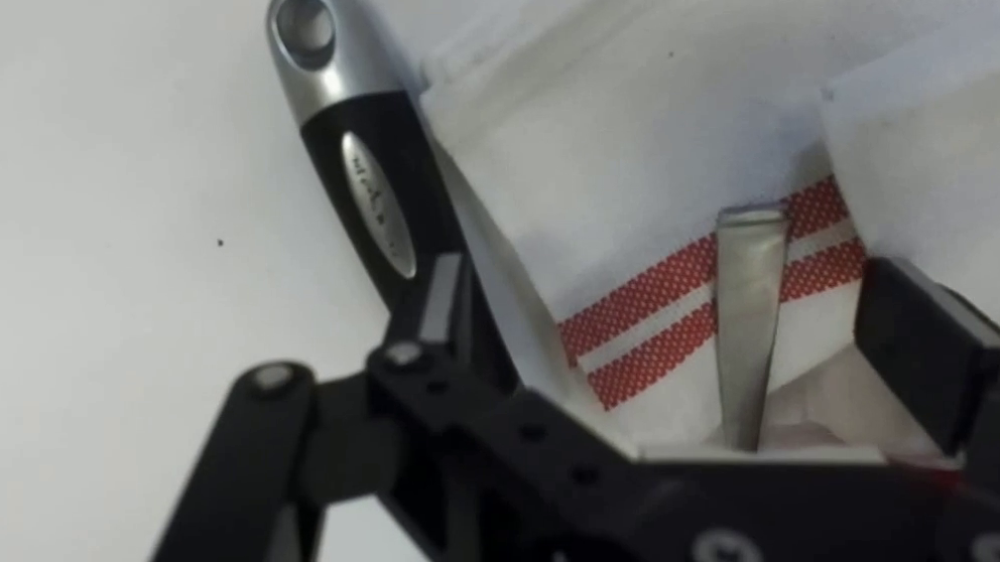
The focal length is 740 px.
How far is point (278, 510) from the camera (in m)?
0.083
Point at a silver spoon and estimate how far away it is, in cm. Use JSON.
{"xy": [748, 320], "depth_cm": 16.9}
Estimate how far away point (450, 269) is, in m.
0.145
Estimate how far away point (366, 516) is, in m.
0.237
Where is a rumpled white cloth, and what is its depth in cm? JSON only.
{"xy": [624, 159], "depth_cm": 17.1}
